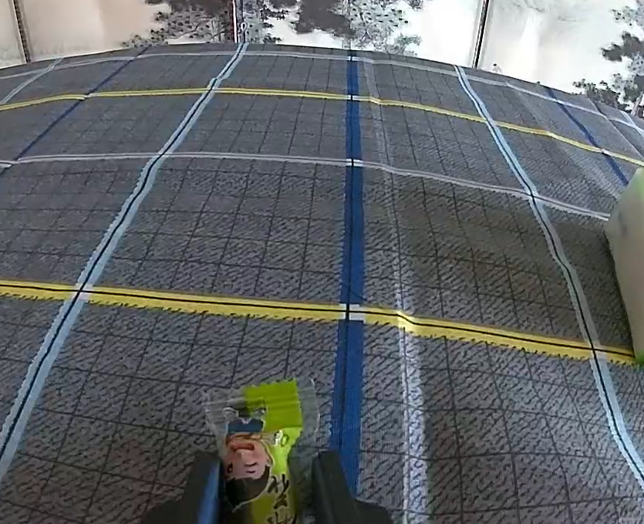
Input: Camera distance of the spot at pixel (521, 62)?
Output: It's about 90.3 centimetres away.
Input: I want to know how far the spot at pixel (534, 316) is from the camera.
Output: The depth is 17.9 centimetres.
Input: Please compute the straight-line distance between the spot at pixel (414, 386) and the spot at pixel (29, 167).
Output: Close to 24.9 centimetres.
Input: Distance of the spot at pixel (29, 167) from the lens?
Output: That's 24.6 centimetres.
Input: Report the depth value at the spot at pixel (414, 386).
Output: I'd say 14.8 centimetres.
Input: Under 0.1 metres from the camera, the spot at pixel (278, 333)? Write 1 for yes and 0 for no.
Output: 0
